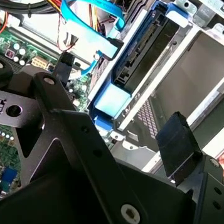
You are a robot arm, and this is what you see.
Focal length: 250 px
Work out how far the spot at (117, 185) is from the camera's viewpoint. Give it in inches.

2.8 inches

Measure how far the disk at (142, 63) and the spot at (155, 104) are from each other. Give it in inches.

5.8 inches

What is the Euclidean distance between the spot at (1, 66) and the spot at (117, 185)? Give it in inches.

2.6 inches

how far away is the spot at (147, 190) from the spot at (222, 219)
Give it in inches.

1.1 inches

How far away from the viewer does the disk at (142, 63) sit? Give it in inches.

7.9 inches

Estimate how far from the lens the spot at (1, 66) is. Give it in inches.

3.9 inches

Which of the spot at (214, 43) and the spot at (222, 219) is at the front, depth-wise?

The spot at (222, 219)

